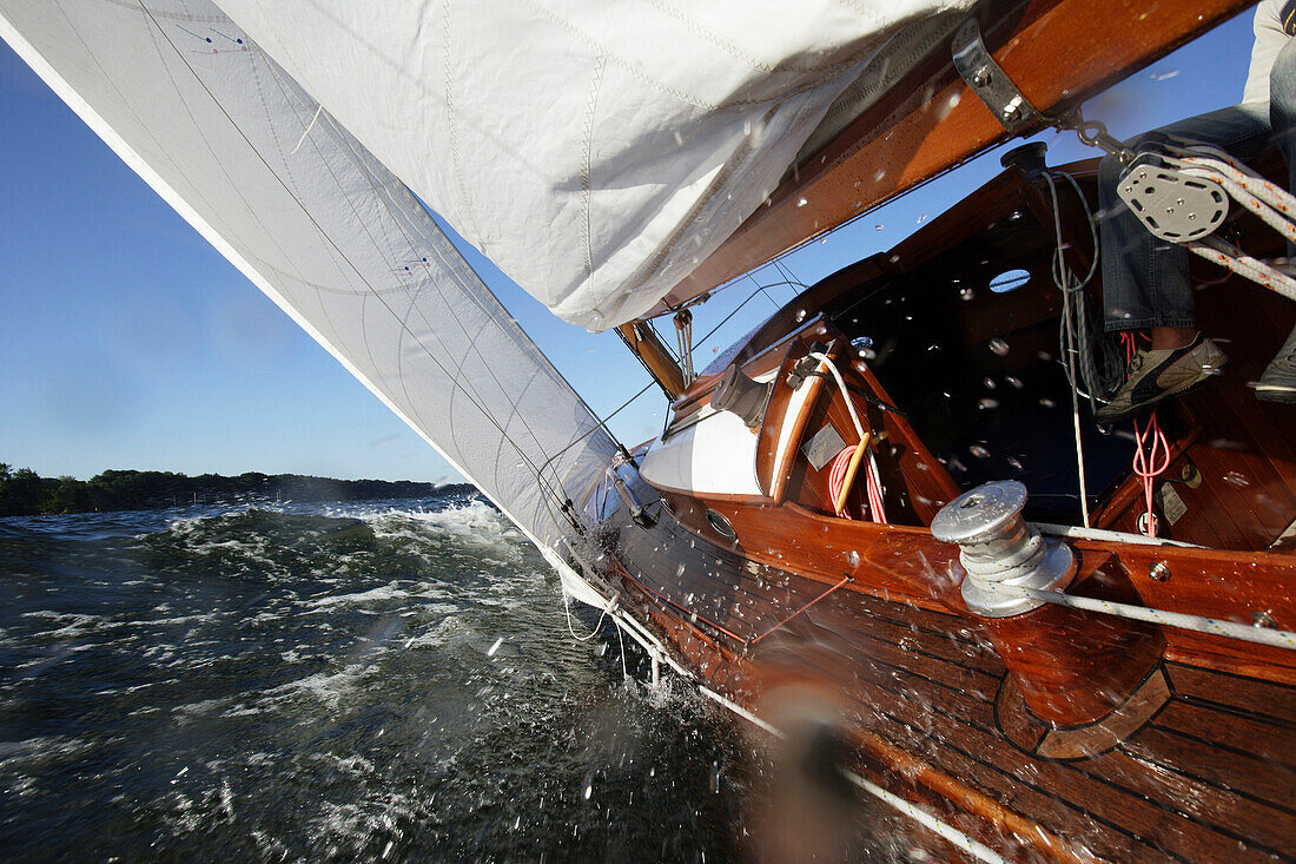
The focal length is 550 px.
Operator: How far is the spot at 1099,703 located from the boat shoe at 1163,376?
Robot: 57.1 cm
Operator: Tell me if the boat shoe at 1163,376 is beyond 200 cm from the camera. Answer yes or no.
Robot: No
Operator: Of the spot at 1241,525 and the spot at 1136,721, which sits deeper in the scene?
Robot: The spot at 1241,525
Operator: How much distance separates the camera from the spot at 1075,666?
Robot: 86.7 cm
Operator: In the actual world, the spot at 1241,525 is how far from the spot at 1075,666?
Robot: 67.3 cm
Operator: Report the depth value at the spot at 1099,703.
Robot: 88.3 cm
